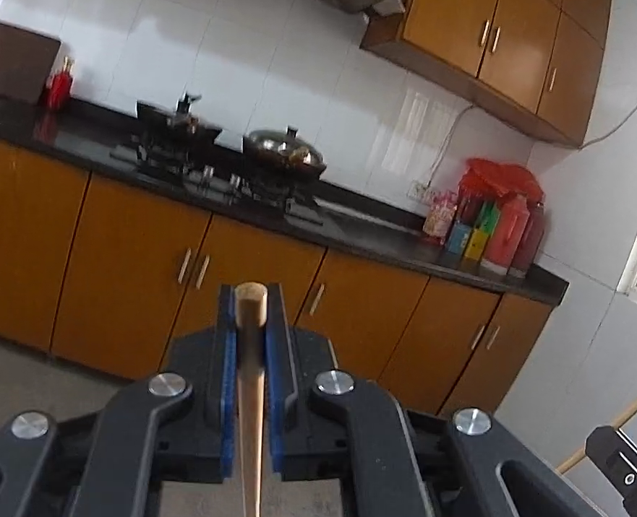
Weighing the point at (615, 130) against the wooden chopstick at (250, 412) for camera distance, the nearer is the wooden chopstick at (250, 412).
The z-distance from the camera to the point at (47, 35) is 1.35 m.
Comparing how far the point at (538, 161) and the point at (292, 97) are from the camera, the farther is the point at (538, 161).
The 3D distance between the point at (47, 35) and the point at (22, 259) comes to 0.93 m.
